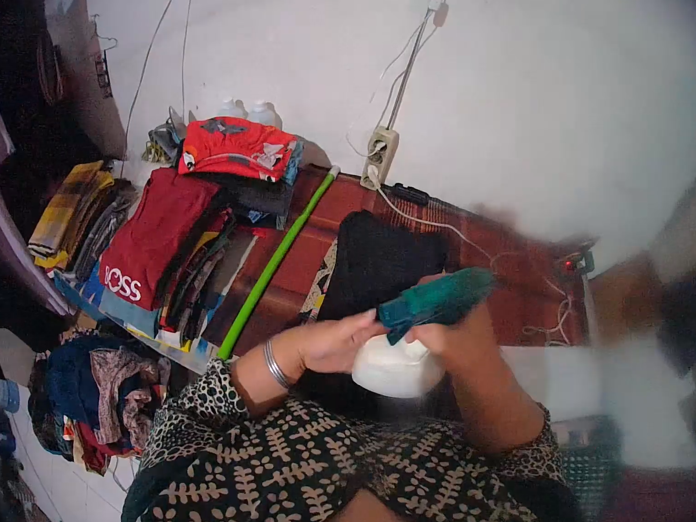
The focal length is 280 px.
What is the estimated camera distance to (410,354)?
25.5 centimetres

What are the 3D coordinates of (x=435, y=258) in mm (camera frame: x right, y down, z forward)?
(183, -7, 575)

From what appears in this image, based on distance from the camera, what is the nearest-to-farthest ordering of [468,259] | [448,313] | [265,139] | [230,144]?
1. [448,313]
2. [230,144]
3. [265,139]
4. [468,259]

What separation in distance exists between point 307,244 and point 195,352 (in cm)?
37.3

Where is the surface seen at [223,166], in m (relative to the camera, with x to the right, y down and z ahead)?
(-0.263, -0.199, 0.528)

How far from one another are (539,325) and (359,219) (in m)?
0.555

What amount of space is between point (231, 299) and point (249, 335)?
9.2cm

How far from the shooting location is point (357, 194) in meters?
0.820

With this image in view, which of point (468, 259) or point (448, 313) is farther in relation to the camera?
point (468, 259)

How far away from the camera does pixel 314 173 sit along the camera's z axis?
84.8cm

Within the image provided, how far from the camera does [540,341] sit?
22.64 inches

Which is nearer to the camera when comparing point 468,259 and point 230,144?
point 230,144

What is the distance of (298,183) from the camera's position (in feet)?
2.766

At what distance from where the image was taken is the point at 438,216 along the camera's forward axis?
80.4 cm

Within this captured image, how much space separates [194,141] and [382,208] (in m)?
0.532

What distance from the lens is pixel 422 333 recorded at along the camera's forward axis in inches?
7.80

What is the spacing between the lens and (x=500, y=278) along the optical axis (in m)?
0.693

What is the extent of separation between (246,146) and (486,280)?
1.804 ft

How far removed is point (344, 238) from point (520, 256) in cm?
54.8

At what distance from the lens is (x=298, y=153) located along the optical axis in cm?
64.0

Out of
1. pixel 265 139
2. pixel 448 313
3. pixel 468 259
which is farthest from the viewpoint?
pixel 468 259

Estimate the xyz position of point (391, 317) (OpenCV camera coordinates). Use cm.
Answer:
(2.8, 3.7, 17.8)
